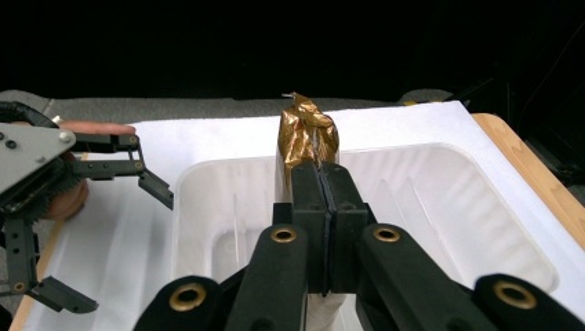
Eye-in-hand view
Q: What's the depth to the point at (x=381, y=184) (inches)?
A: about 10.8 inches
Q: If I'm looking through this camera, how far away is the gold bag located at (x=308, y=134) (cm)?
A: about 13.1 centimetres
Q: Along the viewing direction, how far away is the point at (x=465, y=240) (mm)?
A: about 248 millimetres
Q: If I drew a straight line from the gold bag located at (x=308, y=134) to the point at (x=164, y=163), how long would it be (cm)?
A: about 26.0 centimetres
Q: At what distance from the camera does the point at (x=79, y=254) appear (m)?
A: about 0.266 metres
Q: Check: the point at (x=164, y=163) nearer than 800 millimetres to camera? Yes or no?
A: yes
